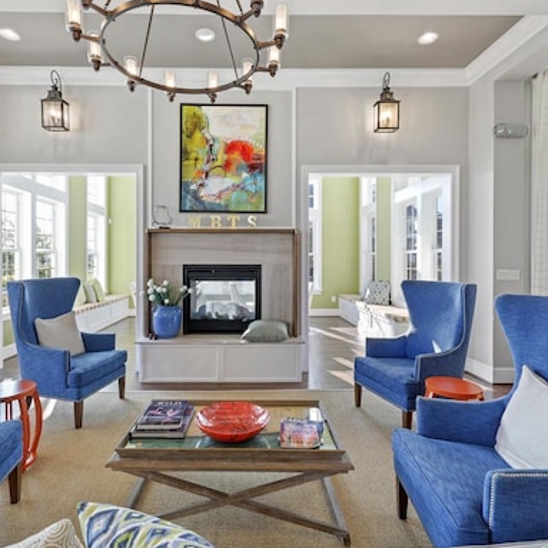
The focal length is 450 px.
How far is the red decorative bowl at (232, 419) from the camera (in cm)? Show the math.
Endpoints: (195, 419), (270, 419)
Real span: about 35.6 cm
Apparent span = 270 - 195 = 75 px
Distance = focal length * real span / apparent span = 450 * 35.6 / 75 = 213.6 cm
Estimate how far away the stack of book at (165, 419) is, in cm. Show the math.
Endpoints: (136, 419), (192, 419)
Real span: about 27.4 cm
Apparent span = 192 - 136 = 56 px
Distance = focal length * real span / apparent span = 450 * 27.4 / 56 = 220.2 cm
